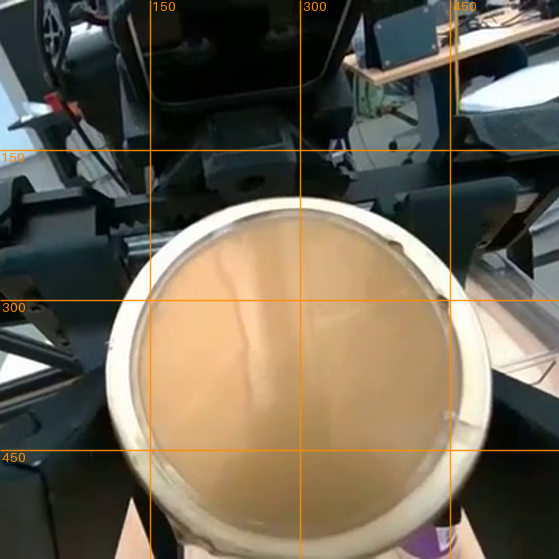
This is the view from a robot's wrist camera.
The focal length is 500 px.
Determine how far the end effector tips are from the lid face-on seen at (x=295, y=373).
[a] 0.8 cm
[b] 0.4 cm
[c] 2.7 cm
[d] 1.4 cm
[c] 2.7 cm
